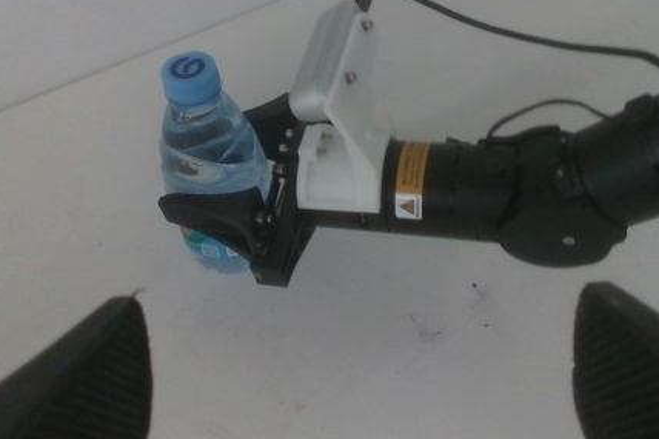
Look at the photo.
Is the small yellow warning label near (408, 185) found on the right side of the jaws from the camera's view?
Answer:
yes
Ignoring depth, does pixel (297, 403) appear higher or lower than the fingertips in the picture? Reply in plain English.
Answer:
Pixel (297, 403) is lower in the picture.
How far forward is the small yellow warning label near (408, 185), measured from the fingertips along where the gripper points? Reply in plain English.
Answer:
9.6 inches or so.
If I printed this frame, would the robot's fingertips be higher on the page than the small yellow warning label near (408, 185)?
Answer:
No.
